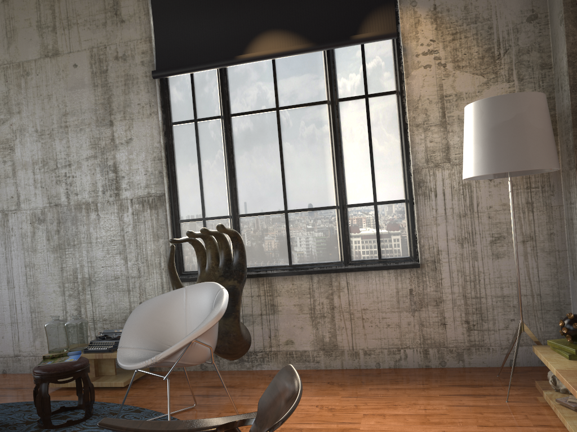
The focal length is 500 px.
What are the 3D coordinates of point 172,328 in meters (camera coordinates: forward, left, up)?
(3.93, 0.91, -0.76)

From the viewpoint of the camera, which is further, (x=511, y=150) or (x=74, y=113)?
(x=74, y=113)

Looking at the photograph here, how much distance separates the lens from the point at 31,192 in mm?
5604

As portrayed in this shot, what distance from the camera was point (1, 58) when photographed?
5.65m

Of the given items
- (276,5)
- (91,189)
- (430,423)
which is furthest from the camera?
(91,189)

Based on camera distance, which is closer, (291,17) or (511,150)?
(511,150)

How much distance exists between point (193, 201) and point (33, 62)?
7.99 ft

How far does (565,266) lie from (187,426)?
3.58 m

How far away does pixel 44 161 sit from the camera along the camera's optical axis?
5.56 meters

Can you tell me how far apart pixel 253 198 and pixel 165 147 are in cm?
111

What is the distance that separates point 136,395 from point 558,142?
172 inches

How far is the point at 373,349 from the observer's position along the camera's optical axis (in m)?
4.75

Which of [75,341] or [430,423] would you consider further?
[75,341]

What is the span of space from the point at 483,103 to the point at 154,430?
3114mm

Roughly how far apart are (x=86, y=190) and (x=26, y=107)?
1.21 m

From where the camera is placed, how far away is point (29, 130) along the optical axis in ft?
18.3

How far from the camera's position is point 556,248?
435cm

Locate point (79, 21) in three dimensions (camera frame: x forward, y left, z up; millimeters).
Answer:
(5402, 2258, 2286)

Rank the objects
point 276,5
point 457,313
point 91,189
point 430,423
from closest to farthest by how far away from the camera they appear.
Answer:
point 430,423 → point 457,313 → point 276,5 → point 91,189

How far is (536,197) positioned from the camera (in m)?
4.38

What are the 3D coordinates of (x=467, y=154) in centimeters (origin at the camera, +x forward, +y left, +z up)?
(384, -138, 59)

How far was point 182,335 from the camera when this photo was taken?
393cm

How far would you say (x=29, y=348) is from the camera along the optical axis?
5668mm
